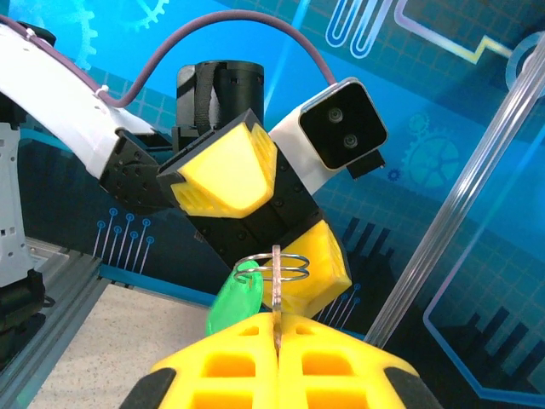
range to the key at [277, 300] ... 8.0 cm
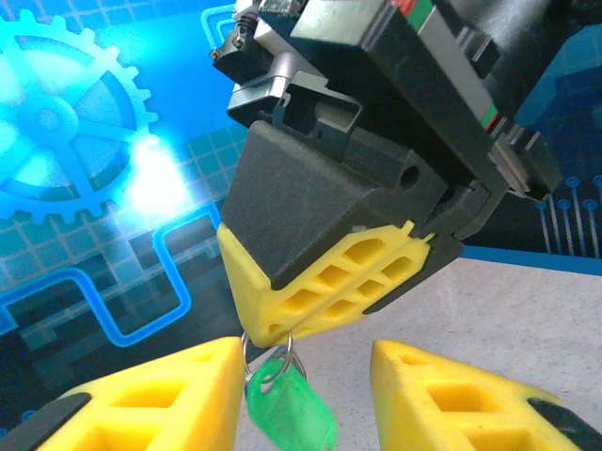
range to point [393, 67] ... 6.2 cm
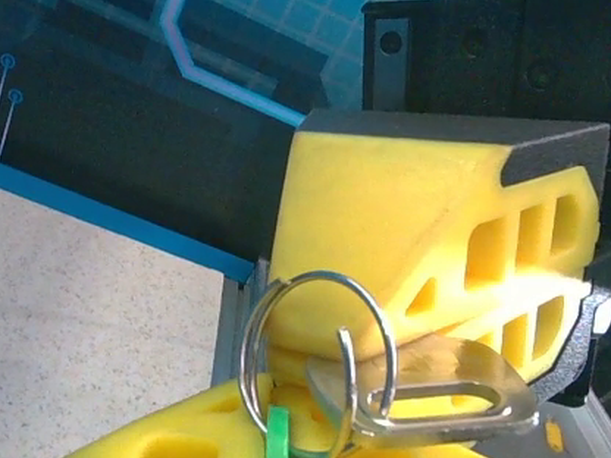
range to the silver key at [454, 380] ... 6.9 cm
